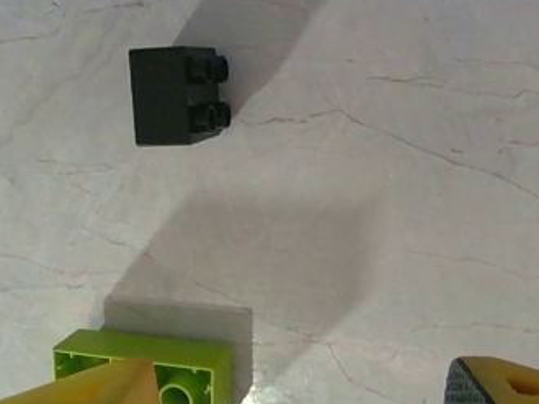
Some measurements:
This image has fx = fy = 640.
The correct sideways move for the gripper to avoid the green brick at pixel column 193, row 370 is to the right.
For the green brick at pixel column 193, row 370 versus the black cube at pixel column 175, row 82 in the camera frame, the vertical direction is down.
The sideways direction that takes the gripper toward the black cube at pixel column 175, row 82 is left.
